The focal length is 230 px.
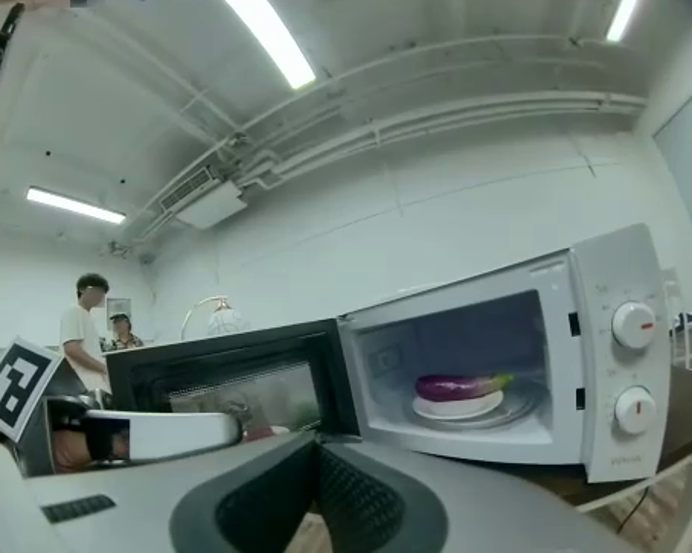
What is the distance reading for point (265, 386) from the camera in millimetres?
294

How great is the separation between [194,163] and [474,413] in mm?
2940

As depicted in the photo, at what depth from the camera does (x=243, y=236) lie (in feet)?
10.157

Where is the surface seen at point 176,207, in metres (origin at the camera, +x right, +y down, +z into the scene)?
(-2.165, -0.980, 2.522)

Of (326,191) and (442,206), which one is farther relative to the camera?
(326,191)

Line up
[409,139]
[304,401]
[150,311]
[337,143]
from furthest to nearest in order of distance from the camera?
[150,311], [409,139], [337,143], [304,401]

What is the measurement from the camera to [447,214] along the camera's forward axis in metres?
2.386

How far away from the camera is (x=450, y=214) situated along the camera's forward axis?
2.378 m

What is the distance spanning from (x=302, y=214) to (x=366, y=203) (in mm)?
806

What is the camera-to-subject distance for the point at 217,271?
3150 mm

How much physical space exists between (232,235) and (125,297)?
93.72 inches

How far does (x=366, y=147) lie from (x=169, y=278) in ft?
12.573

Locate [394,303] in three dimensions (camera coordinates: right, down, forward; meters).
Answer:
(0.069, 0.038, 0.327)

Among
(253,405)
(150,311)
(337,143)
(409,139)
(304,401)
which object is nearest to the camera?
(253,405)

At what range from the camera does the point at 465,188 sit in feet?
7.804

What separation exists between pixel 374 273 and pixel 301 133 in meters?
1.880

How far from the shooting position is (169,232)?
11.004ft

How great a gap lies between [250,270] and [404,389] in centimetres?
288.5

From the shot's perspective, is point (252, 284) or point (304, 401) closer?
point (304, 401)

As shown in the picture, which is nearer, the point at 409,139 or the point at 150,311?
the point at 409,139

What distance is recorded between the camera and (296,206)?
2917 millimetres

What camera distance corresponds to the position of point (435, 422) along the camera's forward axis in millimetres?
311

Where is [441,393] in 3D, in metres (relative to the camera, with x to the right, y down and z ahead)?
(0.167, 0.193, 0.348)
